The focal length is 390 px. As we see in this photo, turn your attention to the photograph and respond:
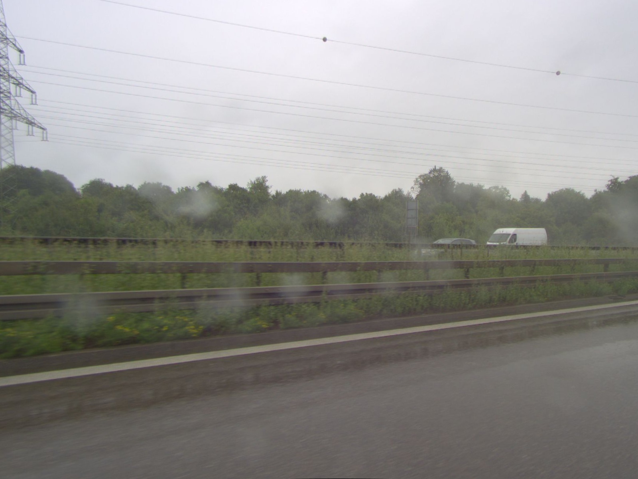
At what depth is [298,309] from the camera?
22.9 feet

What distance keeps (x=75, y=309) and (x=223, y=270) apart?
2147 mm

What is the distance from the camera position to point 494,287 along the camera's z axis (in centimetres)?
928

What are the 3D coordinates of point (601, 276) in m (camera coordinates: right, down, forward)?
(8.67, 1.09, 11.54)

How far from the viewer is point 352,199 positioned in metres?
61.6

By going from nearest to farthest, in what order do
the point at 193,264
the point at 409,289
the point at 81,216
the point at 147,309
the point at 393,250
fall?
the point at 147,309 < the point at 193,264 < the point at 409,289 < the point at 393,250 < the point at 81,216

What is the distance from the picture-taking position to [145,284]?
621cm

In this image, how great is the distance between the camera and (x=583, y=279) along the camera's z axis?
441 inches

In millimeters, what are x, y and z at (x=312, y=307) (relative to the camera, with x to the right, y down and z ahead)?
(-113, 1154, 6996)

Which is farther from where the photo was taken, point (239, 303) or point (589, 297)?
point (589, 297)

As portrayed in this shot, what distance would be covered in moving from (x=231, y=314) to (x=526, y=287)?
7.72 m

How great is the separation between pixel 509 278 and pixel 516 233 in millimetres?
24722

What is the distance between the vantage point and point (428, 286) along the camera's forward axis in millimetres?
8448

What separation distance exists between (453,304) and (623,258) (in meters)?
8.36

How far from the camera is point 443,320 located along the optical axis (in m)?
7.20

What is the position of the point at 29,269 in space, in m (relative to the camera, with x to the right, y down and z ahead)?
(-3.92, 0.39, 5.56)

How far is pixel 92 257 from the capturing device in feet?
20.8

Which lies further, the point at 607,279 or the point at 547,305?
the point at 607,279

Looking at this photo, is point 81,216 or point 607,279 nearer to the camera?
point 607,279

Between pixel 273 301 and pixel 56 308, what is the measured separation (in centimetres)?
305

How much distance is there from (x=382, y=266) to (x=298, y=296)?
2.12 metres

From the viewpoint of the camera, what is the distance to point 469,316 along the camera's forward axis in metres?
8.88

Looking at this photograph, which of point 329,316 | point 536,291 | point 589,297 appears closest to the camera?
point 329,316
